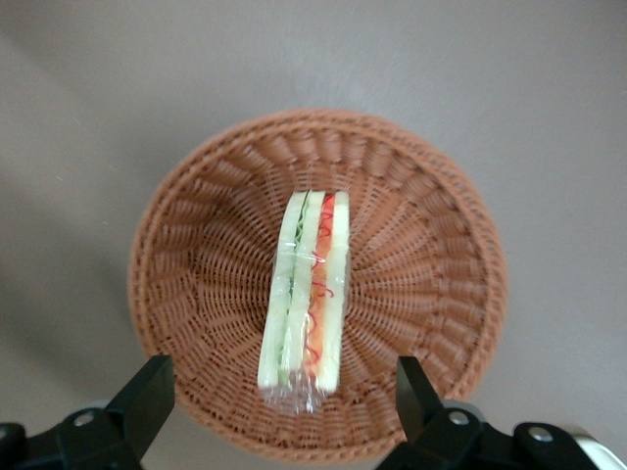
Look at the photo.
At which pixel can you see the sandwich, and how far away, in inches? <308, 299>, 9.8 inches
How far is the point at <288, 228> from me, looking through this camera? 11.0 inches.
need distance the point at <450, 356> to the point at <609, 279> 6.6 inches.
If you stretched a string from the basket at pixel <191, 246> straight to the point at <111, 220>, how long would it be? 3.1 inches.
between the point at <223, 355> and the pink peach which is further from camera No pink peach in view.
